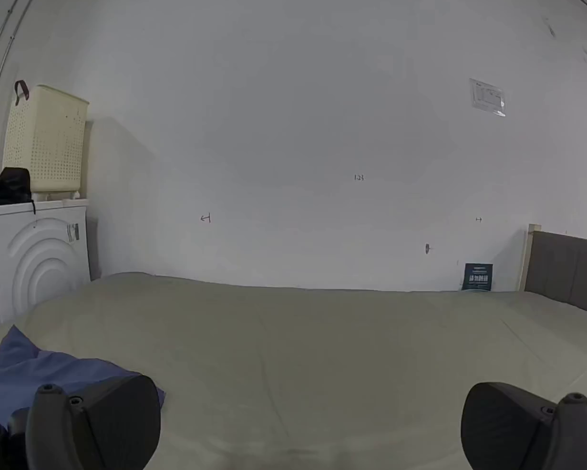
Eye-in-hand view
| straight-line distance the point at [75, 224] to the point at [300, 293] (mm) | 1038 |
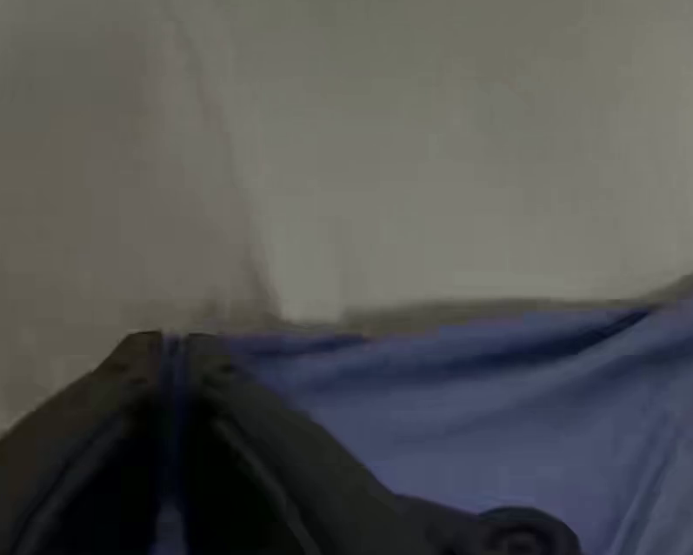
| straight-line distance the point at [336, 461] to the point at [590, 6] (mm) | 387 |
